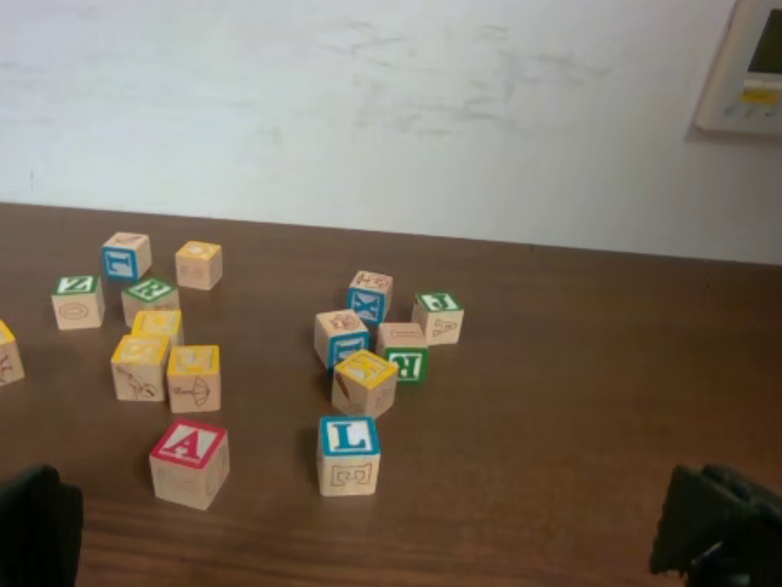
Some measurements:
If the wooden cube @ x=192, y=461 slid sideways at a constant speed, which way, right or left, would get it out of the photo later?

right

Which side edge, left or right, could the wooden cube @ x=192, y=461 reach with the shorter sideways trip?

left

